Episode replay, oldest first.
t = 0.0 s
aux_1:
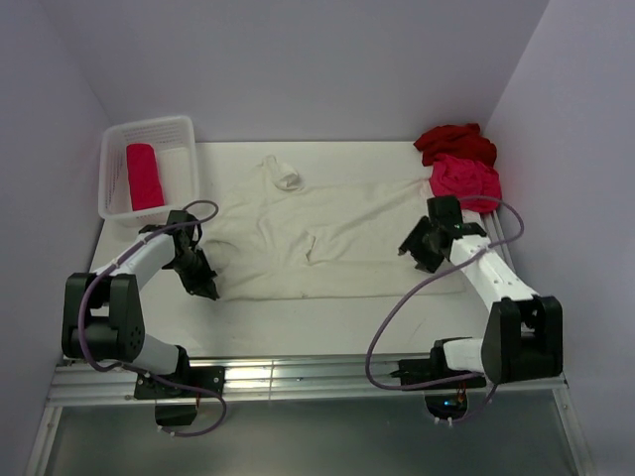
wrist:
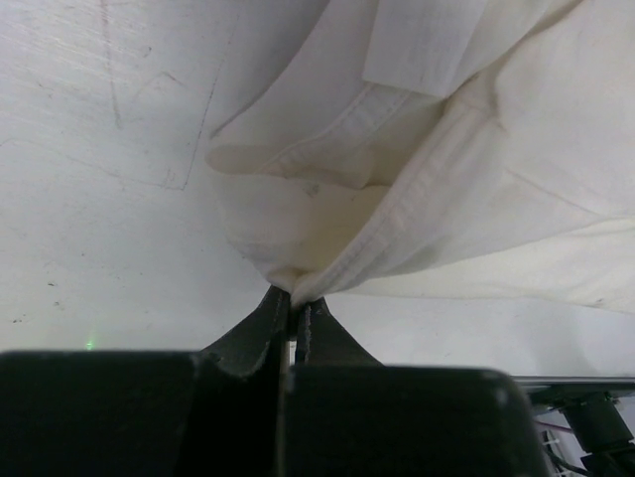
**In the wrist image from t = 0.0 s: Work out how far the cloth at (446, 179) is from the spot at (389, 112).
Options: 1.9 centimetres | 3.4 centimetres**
3.4 centimetres

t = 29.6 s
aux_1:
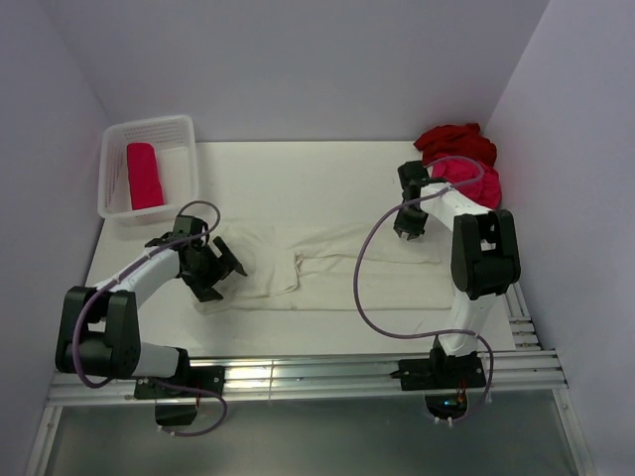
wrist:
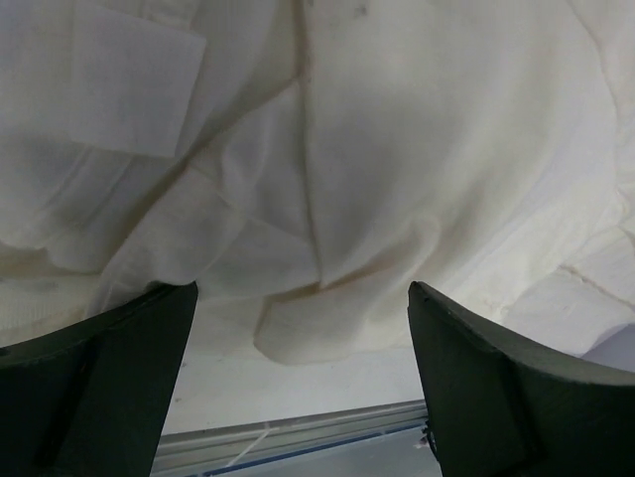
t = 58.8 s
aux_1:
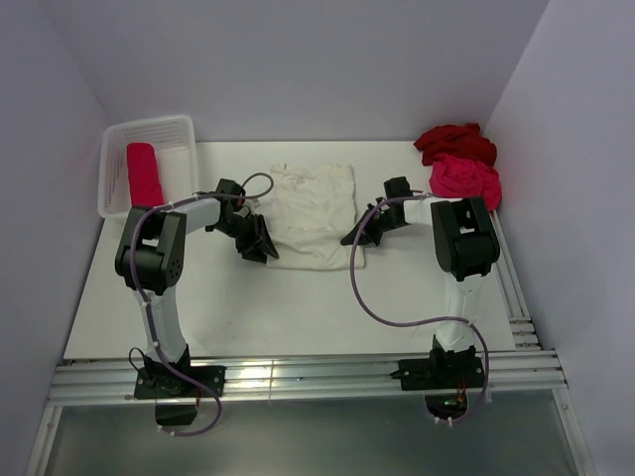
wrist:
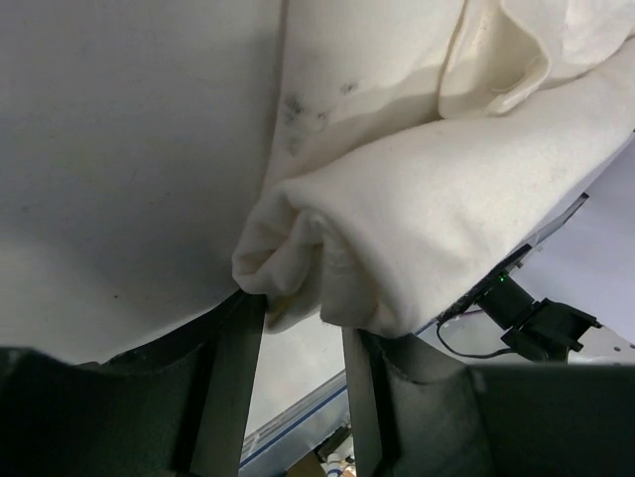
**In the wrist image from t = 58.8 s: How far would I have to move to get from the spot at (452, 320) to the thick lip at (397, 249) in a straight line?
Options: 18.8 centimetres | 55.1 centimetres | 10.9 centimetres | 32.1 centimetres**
55.1 centimetres

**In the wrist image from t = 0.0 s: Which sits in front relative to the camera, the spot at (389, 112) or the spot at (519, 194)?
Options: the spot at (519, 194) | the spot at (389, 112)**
the spot at (389, 112)

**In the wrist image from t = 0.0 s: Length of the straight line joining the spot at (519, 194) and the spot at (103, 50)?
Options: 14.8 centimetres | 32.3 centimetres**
14.8 centimetres

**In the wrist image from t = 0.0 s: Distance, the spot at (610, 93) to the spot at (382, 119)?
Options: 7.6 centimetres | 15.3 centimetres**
7.6 centimetres

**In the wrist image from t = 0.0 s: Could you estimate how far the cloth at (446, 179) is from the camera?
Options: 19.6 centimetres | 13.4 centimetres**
13.4 centimetres

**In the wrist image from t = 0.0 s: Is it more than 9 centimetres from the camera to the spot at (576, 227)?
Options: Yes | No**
Yes

